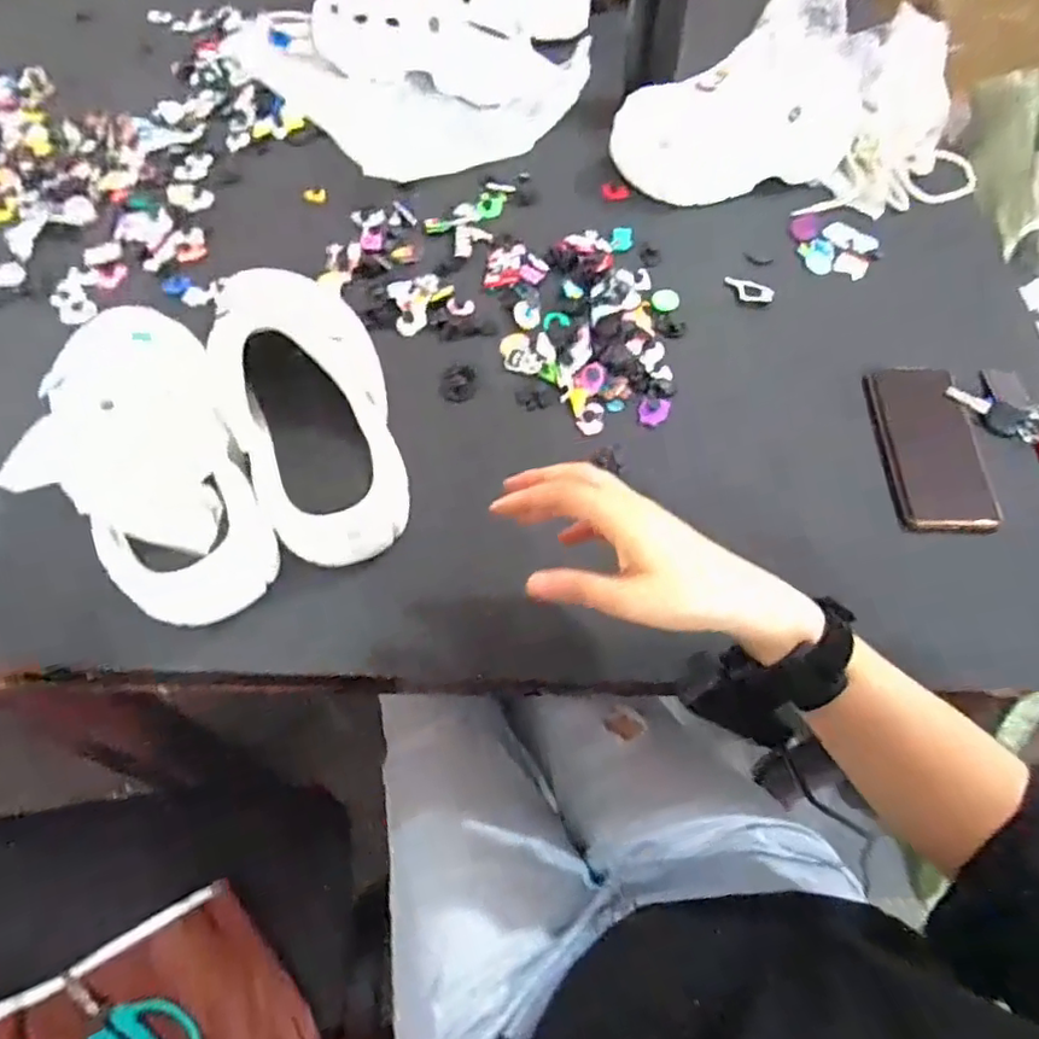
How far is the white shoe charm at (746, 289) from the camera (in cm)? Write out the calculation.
Edges: (724, 285), (774, 292)
True span: about 4.7 cm
Span in pixels = sqrt((774 - 724)^2 + (292 - 285)^2) = 50 px
Focal length: about 690 px
Distance from the camera = focal length * true span / span in pixels = 690 * 4.7 / 50 = 64.9 cm
